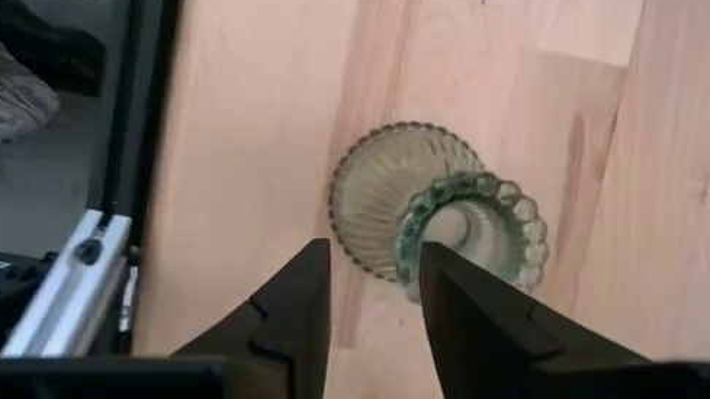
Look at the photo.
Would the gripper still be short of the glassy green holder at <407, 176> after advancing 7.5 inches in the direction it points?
nope

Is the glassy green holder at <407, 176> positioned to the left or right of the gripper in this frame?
right

